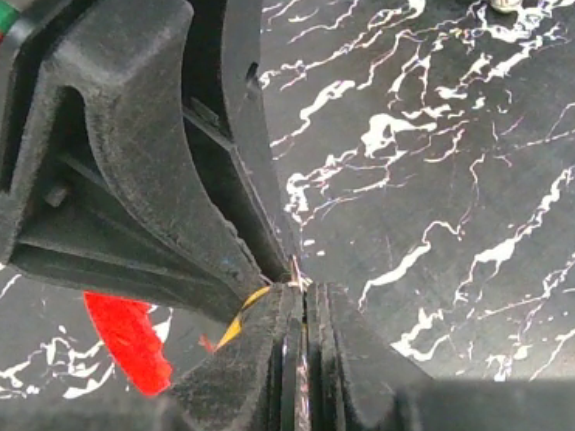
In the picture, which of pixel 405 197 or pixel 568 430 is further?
pixel 405 197

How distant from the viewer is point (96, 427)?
33 millimetres

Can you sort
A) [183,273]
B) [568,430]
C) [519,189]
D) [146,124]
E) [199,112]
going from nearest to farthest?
[568,430]
[146,124]
[199,112]
[183,273]
[519,189]

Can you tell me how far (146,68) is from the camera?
8.6 cm

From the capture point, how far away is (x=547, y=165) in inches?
16.82

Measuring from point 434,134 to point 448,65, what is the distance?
0.220 feet

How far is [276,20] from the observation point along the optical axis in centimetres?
51.9

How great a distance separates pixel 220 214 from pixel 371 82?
0.363 m

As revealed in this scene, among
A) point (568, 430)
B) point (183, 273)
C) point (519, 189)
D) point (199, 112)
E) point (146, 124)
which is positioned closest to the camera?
point (568, 430)

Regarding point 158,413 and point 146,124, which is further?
point 146,124

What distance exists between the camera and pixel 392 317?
0.389m

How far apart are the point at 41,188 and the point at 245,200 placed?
4.6 centimetres

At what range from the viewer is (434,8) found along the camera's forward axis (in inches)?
19.97

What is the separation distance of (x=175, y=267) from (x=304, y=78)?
35.8 centimetres

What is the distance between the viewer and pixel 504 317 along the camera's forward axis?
381mm

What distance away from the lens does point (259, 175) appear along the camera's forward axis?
0.149 m

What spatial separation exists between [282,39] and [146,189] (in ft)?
1.387

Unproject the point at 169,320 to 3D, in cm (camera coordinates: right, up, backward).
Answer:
(-7.7, -6.9, -40.5)

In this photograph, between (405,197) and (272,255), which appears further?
(405,197)

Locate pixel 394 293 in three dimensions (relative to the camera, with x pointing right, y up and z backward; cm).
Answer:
(7.0, -5.1, -39.6)

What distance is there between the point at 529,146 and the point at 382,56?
0.137 meters

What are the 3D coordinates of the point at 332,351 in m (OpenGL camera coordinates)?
(0.007, -0.022, -0.099)

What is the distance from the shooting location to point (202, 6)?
0.354 feet
